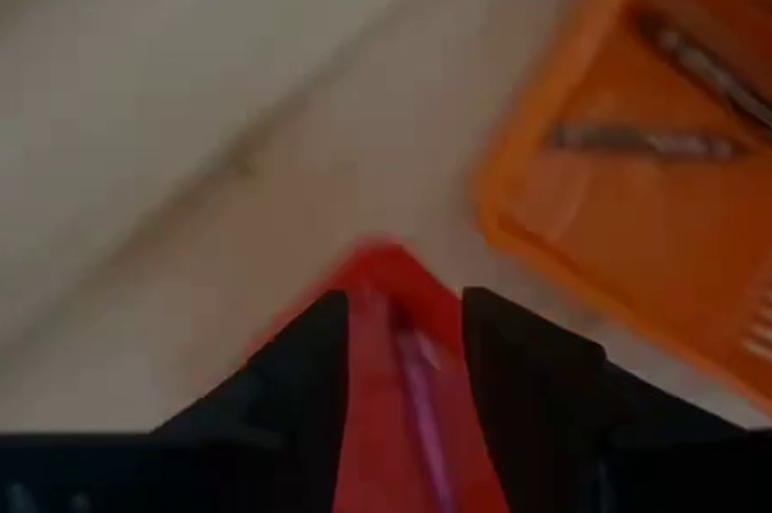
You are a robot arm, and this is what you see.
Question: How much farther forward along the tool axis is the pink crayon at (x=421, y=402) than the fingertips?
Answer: About 6.0 centimeters along the axis.

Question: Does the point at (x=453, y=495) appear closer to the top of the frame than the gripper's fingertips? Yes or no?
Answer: No.

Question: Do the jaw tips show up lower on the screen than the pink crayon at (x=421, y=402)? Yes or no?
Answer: No.

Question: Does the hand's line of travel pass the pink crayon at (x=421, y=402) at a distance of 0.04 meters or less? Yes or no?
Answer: No

